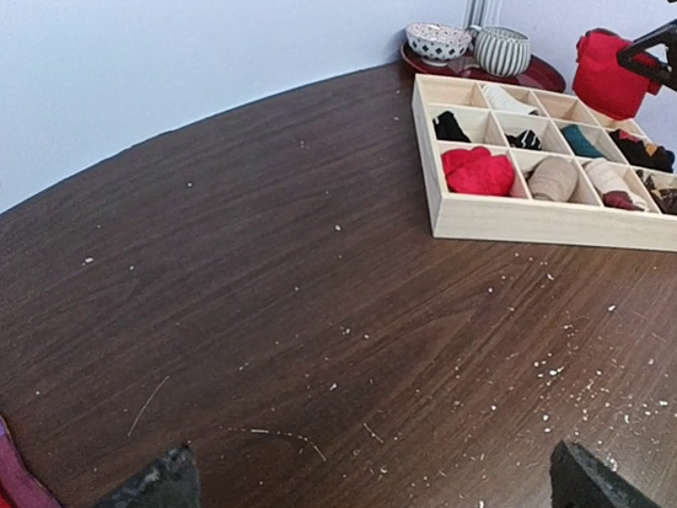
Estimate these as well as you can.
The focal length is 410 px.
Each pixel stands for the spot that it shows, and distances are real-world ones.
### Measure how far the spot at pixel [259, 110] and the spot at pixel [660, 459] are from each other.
Roughly 0.604 m.

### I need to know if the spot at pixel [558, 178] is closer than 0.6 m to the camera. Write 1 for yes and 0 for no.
1

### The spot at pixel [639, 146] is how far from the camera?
Roughly 0.414 m.

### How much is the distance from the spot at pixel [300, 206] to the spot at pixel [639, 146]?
Roughly 0.426 m.

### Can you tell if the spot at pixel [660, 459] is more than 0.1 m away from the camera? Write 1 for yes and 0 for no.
1

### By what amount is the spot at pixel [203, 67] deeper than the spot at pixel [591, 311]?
Roughly 0.178 m.

